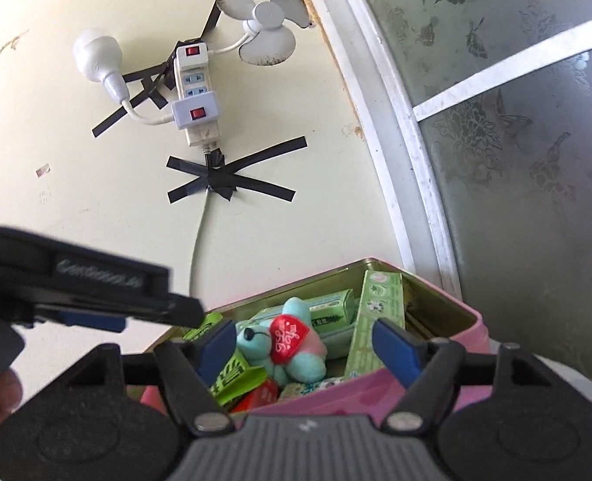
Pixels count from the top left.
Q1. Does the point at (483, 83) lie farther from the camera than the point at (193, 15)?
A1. No.

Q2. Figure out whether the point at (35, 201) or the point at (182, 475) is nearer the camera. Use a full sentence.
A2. In the comparison between the point at (182, 475) and the point at (35, 201), the closer to the camera is the point at (182, 475).

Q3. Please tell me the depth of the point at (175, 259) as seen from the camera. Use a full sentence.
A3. The point at (175, 259) is at a depth of 19.2 inches.

